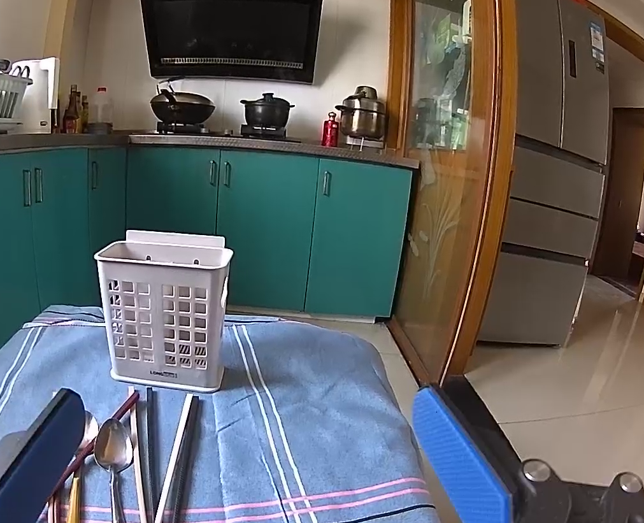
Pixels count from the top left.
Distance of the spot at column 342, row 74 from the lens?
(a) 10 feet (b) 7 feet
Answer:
(b)
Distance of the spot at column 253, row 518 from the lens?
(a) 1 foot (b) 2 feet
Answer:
(a)
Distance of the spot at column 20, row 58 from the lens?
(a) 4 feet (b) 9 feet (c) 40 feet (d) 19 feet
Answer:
(a)
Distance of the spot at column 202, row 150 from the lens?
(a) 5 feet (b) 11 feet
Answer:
(a)
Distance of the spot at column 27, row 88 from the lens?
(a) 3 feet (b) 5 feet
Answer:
(a)
